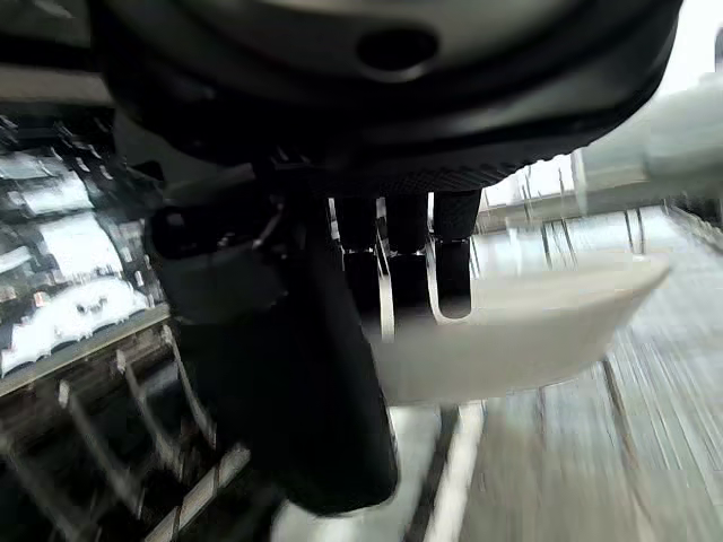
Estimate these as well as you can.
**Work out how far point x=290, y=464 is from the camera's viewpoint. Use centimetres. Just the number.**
8.1

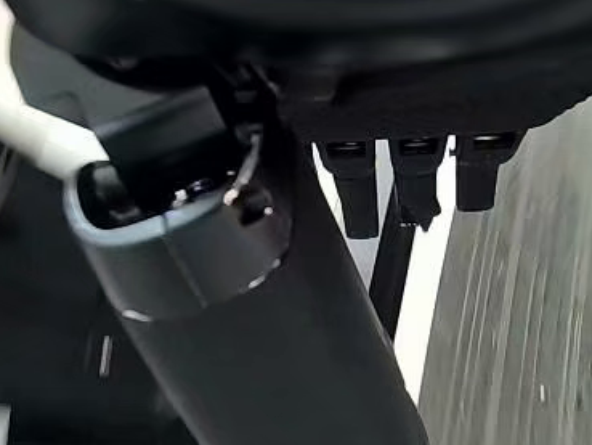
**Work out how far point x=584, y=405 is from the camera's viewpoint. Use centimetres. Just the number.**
52.0

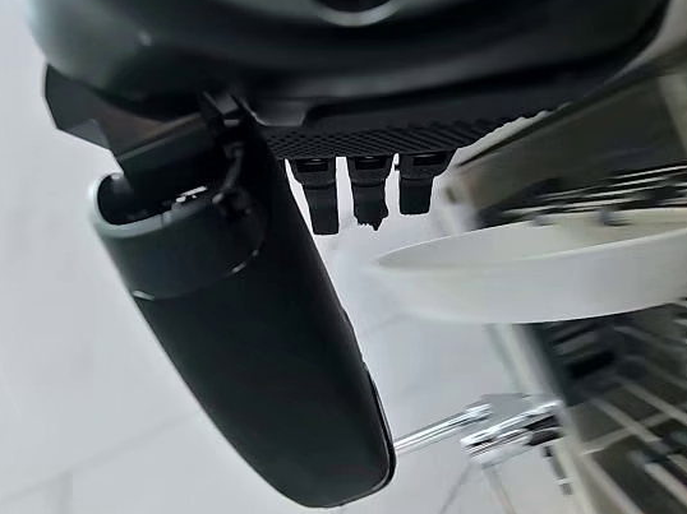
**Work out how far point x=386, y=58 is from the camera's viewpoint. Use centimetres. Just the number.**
4.8

